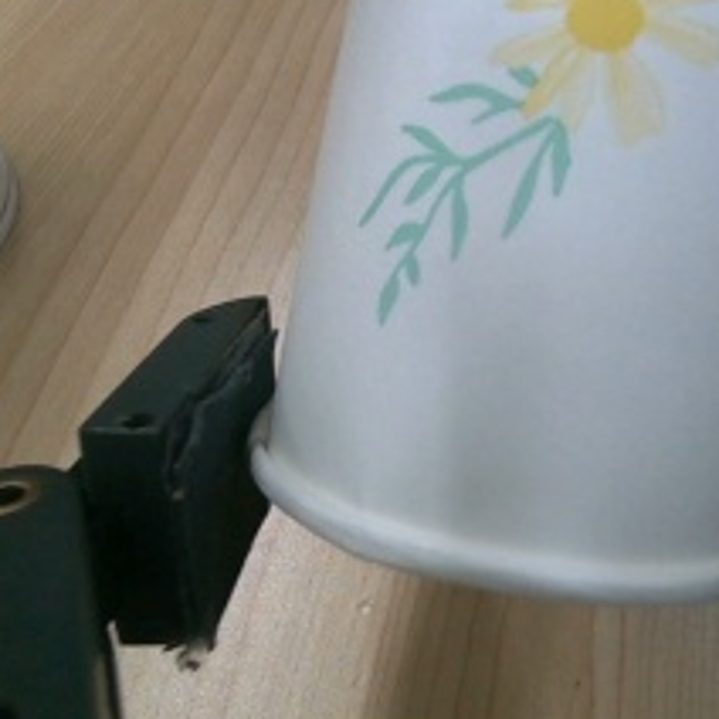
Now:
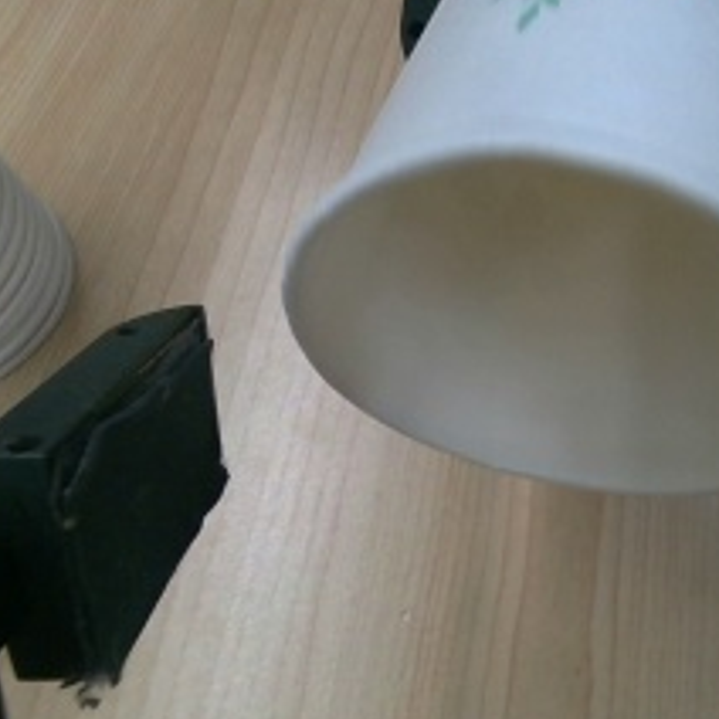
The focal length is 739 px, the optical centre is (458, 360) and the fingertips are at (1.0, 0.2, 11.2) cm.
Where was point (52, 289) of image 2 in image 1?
out of view
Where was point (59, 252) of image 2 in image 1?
[1, 191]
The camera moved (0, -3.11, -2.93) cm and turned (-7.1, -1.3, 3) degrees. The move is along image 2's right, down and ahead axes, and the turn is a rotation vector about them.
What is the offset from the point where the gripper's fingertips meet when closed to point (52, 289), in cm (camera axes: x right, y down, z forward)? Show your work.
Match in image 1: out of view, so can't triangulate
Depth ≈ 21.1 cm
Right of the camera = (x − centre x) × depth / focal length = (52 − 458) × 21.1 / 739 = -11.6 cm
Down from the camera = (y − centre y) × depth / focal length = (289 − 360) × 21.1 / 739 = -2.0 cm
Offset = (right, down, depth) − fingertips = (-11.6, -2.0, 21.1) − (1.0, 0.2, 11.2) = (-12.6, -2.2, 9.9) cm
Between the fingers? no
